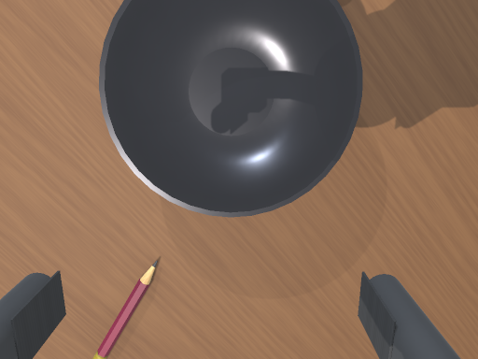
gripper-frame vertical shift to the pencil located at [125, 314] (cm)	down: 9.8
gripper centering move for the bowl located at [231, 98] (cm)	right: 0.3, up: 5.8
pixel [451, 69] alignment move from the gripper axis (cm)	right: 15.1, up: 7.6
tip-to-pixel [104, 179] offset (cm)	left: 8.6, up: 0.3, forward: 13.6
